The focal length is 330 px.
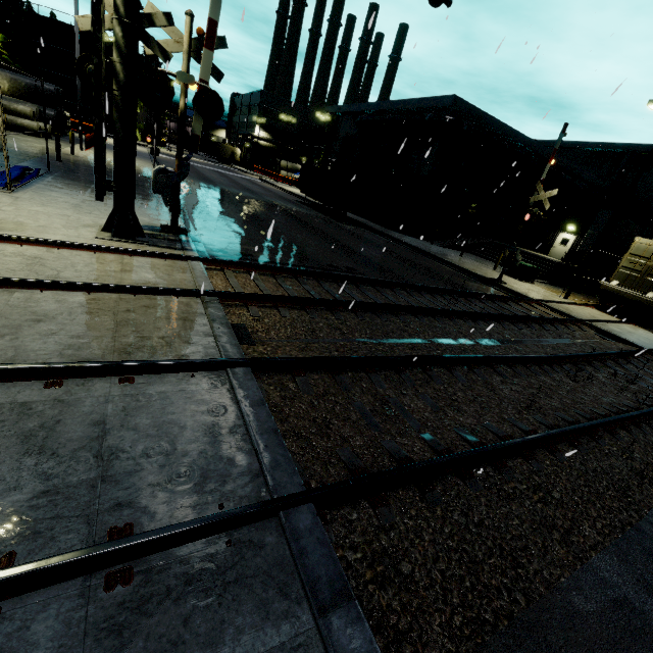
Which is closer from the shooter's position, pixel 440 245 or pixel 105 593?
pixel 105 593

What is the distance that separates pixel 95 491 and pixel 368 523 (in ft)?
7.39

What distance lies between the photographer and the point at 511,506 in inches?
144

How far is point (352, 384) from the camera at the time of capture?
5.00m

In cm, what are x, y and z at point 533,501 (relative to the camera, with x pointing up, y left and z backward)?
(-205, -242, -382)

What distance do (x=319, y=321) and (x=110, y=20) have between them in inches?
284

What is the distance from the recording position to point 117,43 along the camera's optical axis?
6332 mm

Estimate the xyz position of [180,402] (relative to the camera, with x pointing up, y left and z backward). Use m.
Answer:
(-0.83, 1.59, -3.55)

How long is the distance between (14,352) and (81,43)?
6560 cm

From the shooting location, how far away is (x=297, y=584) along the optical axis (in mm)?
2287

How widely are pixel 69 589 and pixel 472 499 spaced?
3.52 m

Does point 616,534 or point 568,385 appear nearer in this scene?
point 616,534

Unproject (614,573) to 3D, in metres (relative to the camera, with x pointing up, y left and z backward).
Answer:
(-2.55, -2.97, -3.37)

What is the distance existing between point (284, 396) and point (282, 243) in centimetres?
1030

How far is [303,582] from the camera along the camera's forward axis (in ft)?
7.54

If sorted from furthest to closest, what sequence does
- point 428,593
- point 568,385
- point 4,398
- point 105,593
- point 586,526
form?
point 568,385 → point 586,526 → point 4,398 → point 428,593 → point 105,593

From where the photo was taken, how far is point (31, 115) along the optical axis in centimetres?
2295

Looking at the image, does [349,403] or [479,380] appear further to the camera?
[479,380]

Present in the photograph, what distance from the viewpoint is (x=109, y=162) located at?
2006 centimetres

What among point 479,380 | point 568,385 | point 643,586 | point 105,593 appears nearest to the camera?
point 105,593

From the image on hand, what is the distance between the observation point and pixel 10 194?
878 cm

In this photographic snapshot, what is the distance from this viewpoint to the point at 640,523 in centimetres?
413

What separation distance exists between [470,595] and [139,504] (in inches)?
110
